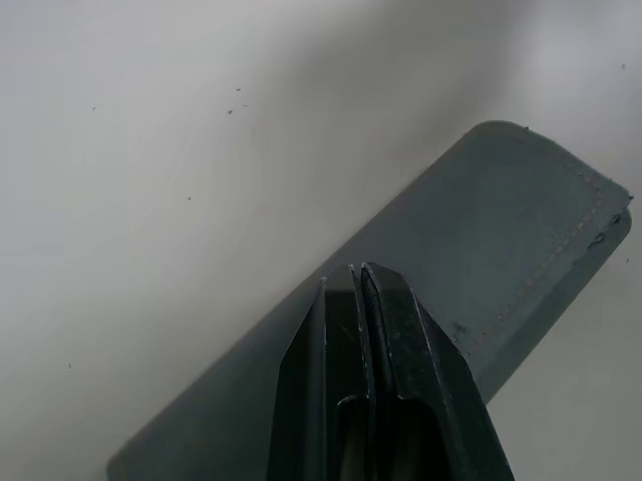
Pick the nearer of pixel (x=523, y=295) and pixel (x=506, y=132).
pixel (x=523, y=295)

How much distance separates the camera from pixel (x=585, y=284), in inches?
4.6 inches

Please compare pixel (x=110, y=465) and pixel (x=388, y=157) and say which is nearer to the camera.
pixel (x=110, y=465)

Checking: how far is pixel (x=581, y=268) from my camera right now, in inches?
4.1 inches

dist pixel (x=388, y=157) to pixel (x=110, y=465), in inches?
5.3 inches

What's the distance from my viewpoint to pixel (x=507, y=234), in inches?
4.1 inches

